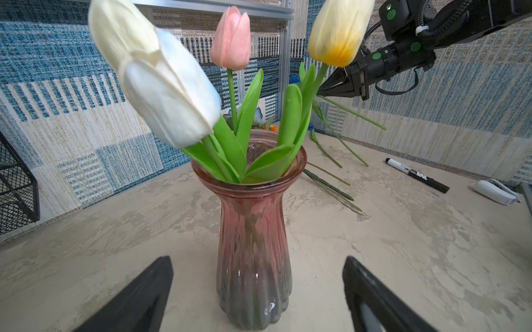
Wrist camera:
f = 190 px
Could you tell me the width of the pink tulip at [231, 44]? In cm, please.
3.0

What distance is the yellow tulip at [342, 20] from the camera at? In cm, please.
11.0

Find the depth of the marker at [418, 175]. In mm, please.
472

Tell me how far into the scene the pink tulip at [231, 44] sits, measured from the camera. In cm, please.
15.4

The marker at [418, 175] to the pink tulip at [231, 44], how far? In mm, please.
550

